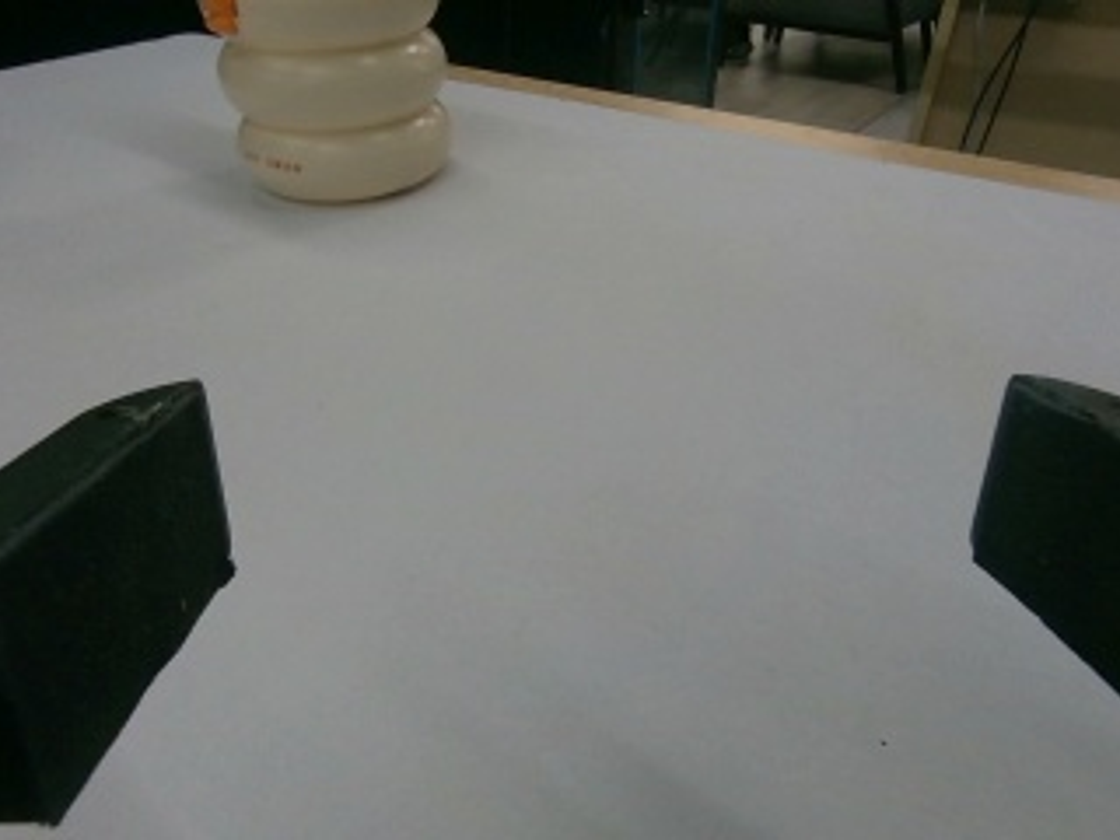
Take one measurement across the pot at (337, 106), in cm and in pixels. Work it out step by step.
True size ≈ 9.2 cm
Opposite edges: (229, 101), (439, 101)
Apparent size = 439 - 229 = 210 px
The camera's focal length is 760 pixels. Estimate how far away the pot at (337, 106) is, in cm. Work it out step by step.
Distance from the camera = focal length · true size / apparent size = 760 · 9.2 / 210 = 33.3 cm
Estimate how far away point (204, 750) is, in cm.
14.3
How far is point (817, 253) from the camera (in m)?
0.305
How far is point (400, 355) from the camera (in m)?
0.252
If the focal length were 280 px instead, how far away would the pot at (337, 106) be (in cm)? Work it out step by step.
Distance from the camera = focal length · true size / apparent size = 280 · 9.2 / 210 = 12.3 cm
